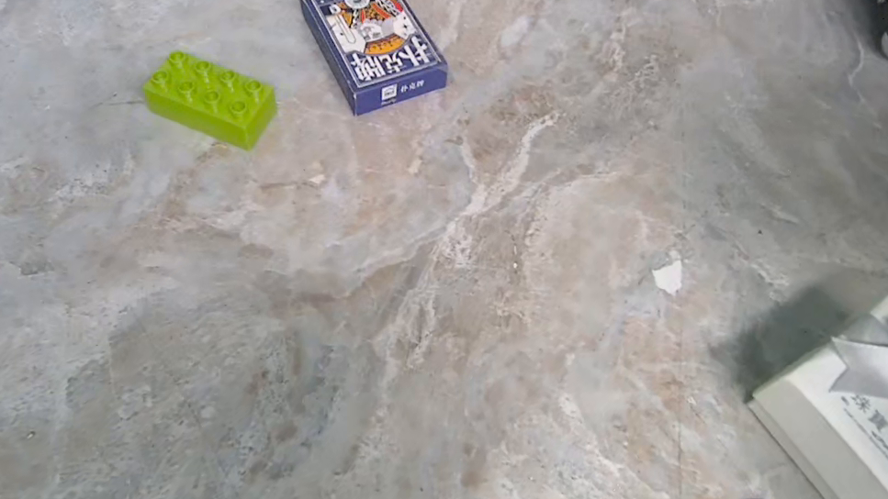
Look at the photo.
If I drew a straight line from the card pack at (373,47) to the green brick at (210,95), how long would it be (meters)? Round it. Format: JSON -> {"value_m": 0.10}
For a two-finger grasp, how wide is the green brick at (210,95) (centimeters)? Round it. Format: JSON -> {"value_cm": 4}
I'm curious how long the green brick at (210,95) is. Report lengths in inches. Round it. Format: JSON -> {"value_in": 3}
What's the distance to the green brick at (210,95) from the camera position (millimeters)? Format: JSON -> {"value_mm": 335}
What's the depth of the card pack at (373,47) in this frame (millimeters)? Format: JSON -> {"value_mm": 368}
